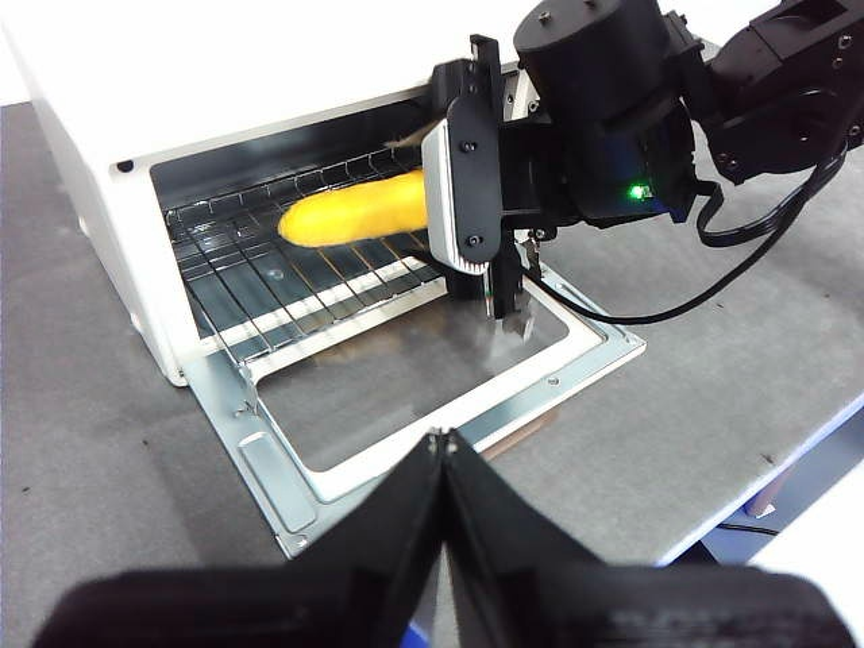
[request] What left-right and up-down translation of the end effector aligns it with the corn seen at <382, 208>, leaving depth alone?
A: 0.033m to the left; 0.013m up B: 0.033m to the right; 0.013m up
[reply] A
[request] Along the viewing direction, how far away is the corn seen at <382, 208>?
A: 1.059m B: 0.721m C: 0.491m D: 0.334m
[reply] D
[request] In this picture, the cream-white boxy toaster oven seen at <193, 118> is left of the gripper or right?
A: right B: left
[reply] B
[request] How far in front of the tool tip does the cream-white boxy toaster oven seen at <193, 118> sit along the gripper's axis, ignoring sideways offset?
A: 0.227m B: 0.447m C: 0.319m
[reply] A
[request] How far do you have to raise or lower the gripper, in its own frame, to point straight at the cream-white boxy toaster oven seen at <193, 118>?
A: 0.060m down B: 0.060m up
[reply] B
